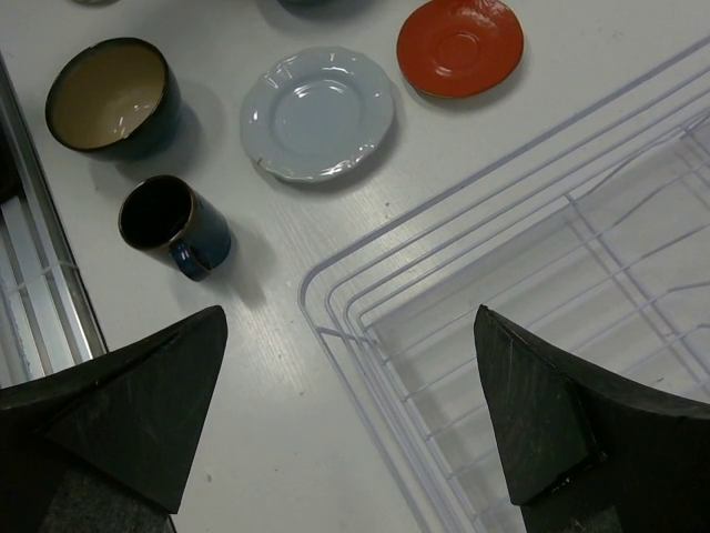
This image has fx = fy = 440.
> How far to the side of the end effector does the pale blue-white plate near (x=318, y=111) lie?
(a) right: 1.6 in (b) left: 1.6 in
b
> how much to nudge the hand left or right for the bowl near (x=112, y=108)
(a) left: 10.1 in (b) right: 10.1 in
a
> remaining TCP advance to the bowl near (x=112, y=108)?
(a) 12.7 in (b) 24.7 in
a
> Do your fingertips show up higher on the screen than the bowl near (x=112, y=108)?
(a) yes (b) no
b
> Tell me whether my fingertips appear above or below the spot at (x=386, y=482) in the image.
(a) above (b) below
a
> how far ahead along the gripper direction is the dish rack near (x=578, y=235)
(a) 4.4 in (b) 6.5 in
b
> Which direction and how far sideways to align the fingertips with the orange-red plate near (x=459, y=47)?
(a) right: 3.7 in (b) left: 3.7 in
a
